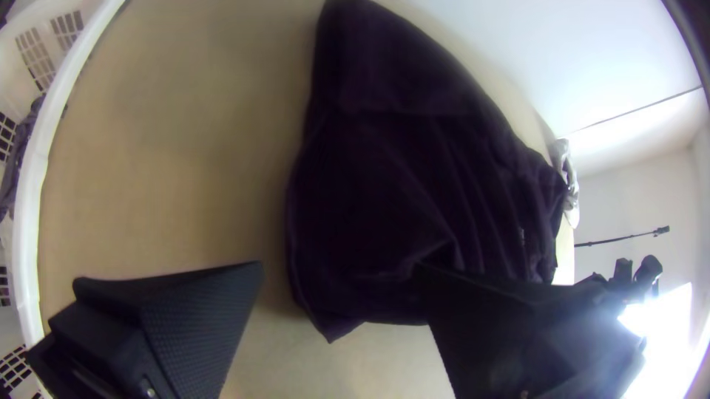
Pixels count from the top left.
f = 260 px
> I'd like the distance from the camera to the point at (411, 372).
around 20.8 cm
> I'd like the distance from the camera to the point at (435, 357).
around 22.4 cm
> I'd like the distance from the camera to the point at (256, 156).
around 17.7 cm
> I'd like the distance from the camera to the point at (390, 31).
around 20.0 cm
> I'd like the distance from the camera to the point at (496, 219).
around 27.5 cm
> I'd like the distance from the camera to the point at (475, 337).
around 6.4 cm
